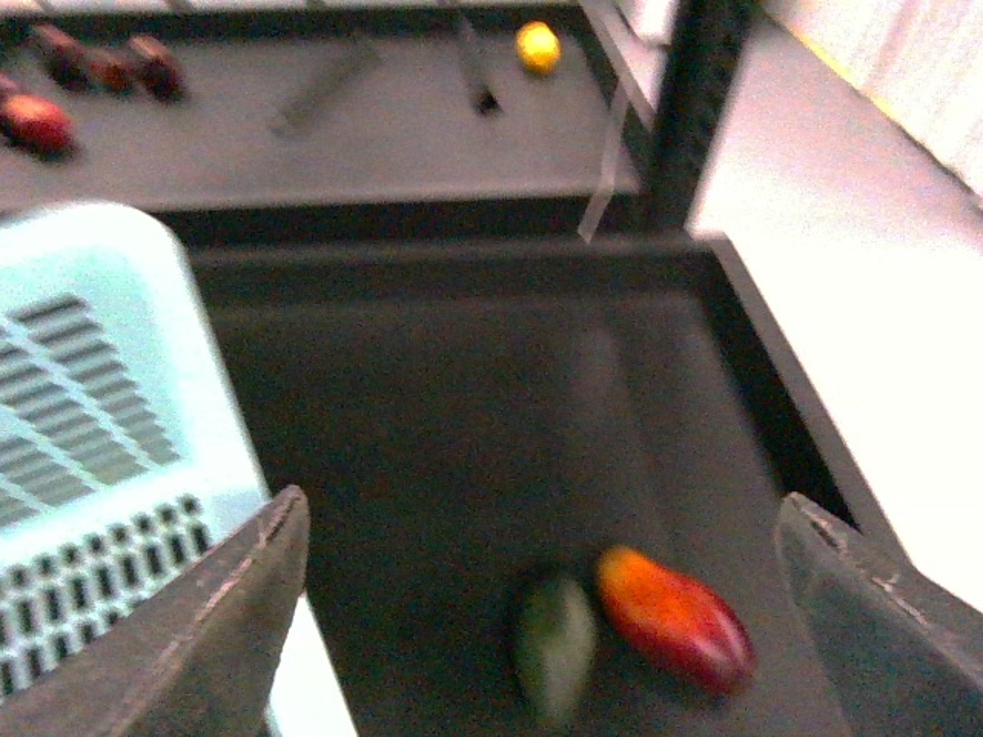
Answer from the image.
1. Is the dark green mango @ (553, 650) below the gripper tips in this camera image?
yes
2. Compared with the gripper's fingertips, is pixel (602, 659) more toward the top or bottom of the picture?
bottom
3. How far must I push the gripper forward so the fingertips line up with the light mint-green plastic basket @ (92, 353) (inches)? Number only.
6.8
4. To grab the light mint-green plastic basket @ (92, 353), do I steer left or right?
left
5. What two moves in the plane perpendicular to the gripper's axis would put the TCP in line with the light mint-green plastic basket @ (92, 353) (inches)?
left by 7.7, down by 2.5
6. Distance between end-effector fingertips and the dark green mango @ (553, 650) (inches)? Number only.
13.9
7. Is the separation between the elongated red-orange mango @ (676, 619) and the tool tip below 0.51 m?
yes
